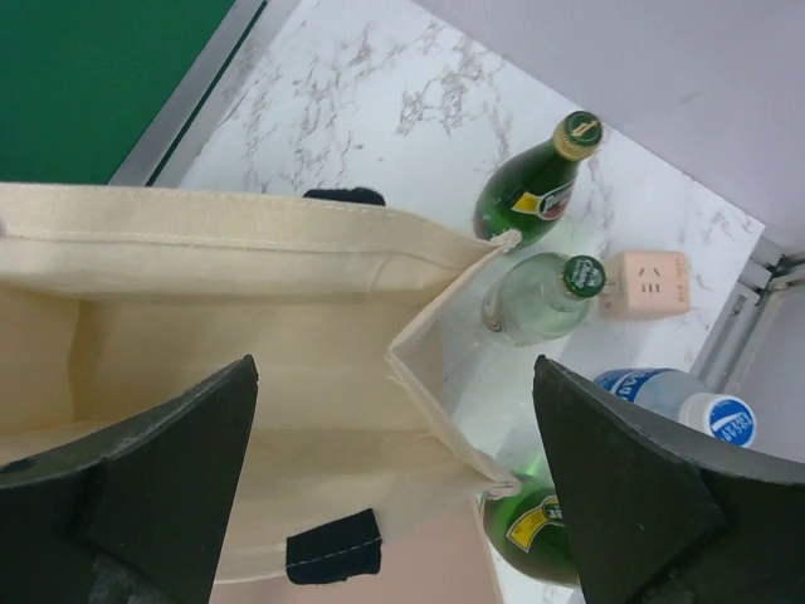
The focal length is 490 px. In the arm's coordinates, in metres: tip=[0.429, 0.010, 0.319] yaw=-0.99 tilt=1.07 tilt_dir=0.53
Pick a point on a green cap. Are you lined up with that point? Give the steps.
Green cap: pixel (582, 273)
Going straight down, the gripper lands at: (368, 393)
Offset right in the picture ≈ 0.129 m
Offset up in the picture ≈ 0.069 m
Picture right, in the arm's axes = (cos(yaw), sin(yaw)) = (cos(-0.99), sin(-0.99)) = (0.549, -0.836)
Picture up, in the arm's axes = (-sin(yaw), cos(yaw)) = (0.836, 0.549)
Move = offset right × picture right + offset up × picture up = 0.129 × (0.549, -0.836) + 0.069 × (0.836, 0.549) = (0.129, -0.070) m
New position = tip + move = (0.429, 0.010) + (0.129, -0.070) = (0.558, -0.060) m
Distance to move = √(0.129² + (-0.070)²) = 0.147 m
Lined up (within 0.02 m)? 0.147 ≥ 0.02, so no
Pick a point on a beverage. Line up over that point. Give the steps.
Beverage: pixel (544, 296)
Going straight down, the gripper lands at: (368, 393)
Offset right in the picture ≈ 0.117 m
Offset up in the picture ≈ 0.061 m
Picture right, in the arm's axes = (cos(yaw), sin(yaw)) = (cos(-0.99), sin(-0.99)) = (0.549, -0.836)
Picture up, in the arm's axes = (-sin(yaw), cos(yaw)) = (0.836, 0.549)
Move = offset right × picture right + offset up × picture up = 0.117 × (0.549, -0.836) + 0.061 × (0.836, 0.549) = (0.115, -0.064) m
New position = tip + move = (0.429, 0.010) + (0.115, -0.064) = (0.544, -0.054) m
Distance to move = √(0.115² + (-0.064)²) = 0.132 m
Lined up already (within 0.02 m)? 0.132 ≥ 0.02, so no
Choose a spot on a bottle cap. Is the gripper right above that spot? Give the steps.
Bottle cap: pixel (576, 135)
Going straight down, the gripper lands at: (368, 393)
Offset right in the picture ≈ 0.122 m
Offset up in the picture ≈ 0.150 m
Picture right, in the arm's axes = (cos(yaw), sin(yaw)) = (cos(-0.99), sin(-0.99)) = (0.549, -0.836)
Picture up, in the arm's axes = (-sin(yaw), cos(yaw)) = (0.836, 0.549)
Move = offset right × picture right + offset up × picture up = 0.122 × (0.549, -0.836) + 0.150 × (0.836, 0.549) = (0.192, -0.020) m
New position = tip + move = (0.429, 0.010) + (0.192, -0.020) = (0.621, -0.010) m
Distance to move = √(0.192² + (-0.020)²) = 0.193 m
Lined up (within 0.02 m)? 0.193 ≥ 0.02, so no
